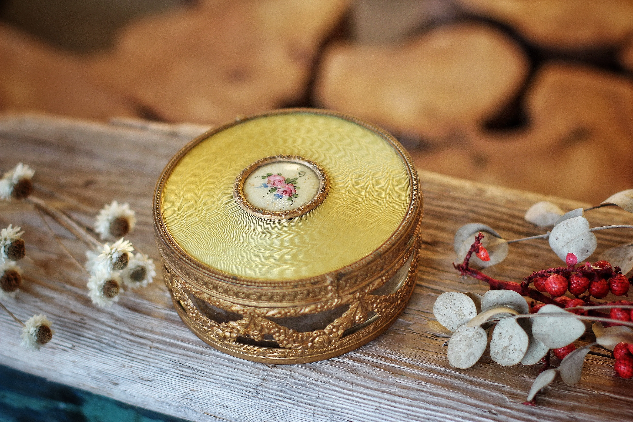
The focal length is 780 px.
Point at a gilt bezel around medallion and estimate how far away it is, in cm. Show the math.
Pixel: (286, 212)
Edge pixels: (233, 193), (329, 183)
Span in the image = √((329 − 233)² + (193 − 183)²) = 97 px
Real span ≈ 3.6 cm
Distance = focal length × real span ÷ span in the image = 780 × 3.6 ÷ 97 = 28.9 cm
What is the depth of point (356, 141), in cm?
31.5
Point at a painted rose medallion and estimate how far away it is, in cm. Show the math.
Pixel: (281, 187)
Edge pixels: (234, 192), (326, 181)
Span in the image = √((326 − 234)² + (192 − 181)²) = 93 px
Real span ≈ 3.5 cm
Distance = focal length × real span ÷ span in the image = 780 × 3.5 ÷ 93 = 29.4 cm
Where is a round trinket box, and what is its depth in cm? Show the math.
Pixel: (288, 234)
Edge pixels: (163, 259), (421, 207)
Span in the image = √((421 − 163)² + (259 − 207)²) = 263 px
Real span ≈ 9.5 cm
Distance = focal length × real span ÷ span in the image = 780 × 9.5 ÷ 263 = 28.2 cm
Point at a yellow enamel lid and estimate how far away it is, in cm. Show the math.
Pixel: (308, 234)
Edge pixels: (160, 211), (414, 179)
Span in the image = √((414 − 160)² + (211 − 179)²) = 256 px
Real span ≈ 9.5 cm
Distance = focal length × real span ÷ span in the image = 780 × 9.5 ÷ 256 = 28.9 cm
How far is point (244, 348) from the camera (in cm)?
28.1
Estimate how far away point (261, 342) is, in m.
0.28
